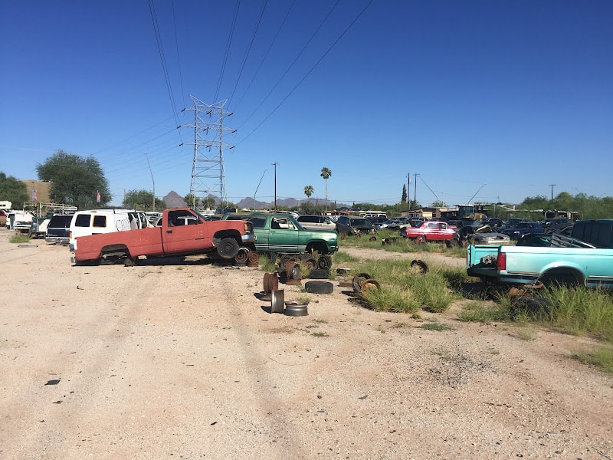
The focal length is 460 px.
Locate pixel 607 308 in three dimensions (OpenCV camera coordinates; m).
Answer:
(5.01, 1.31, 7.69)

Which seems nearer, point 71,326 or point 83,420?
point 83,420

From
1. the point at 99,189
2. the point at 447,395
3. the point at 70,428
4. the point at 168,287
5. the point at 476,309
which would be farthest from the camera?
the point at 99,189

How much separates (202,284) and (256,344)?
231 inches

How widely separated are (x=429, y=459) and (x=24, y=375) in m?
4.87

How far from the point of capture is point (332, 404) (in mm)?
4852

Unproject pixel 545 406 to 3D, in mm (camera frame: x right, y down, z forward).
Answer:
(2448, 1811, 4734)

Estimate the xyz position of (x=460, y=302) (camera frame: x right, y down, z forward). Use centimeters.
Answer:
(350, 164, 1046)

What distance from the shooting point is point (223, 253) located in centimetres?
1603

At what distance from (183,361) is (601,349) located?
18.7 ft

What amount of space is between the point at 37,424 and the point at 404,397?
3.67 m

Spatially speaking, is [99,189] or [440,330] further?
[99,189]

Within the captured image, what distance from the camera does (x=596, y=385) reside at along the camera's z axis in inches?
208

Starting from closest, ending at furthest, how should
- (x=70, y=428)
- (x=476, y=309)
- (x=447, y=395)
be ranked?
(x=70, y=428) → (x=447, y=395) → (x=476, y=309)

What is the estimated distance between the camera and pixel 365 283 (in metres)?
10.4

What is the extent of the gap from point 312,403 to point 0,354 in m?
4.66

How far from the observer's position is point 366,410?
4.69m

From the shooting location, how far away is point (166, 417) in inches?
179

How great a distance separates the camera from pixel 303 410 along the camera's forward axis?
15.4 ft

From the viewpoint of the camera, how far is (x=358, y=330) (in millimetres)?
7910

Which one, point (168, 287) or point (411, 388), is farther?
point (168, 287)

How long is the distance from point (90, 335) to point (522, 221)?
44.9 meters

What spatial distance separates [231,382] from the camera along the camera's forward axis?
548 cm
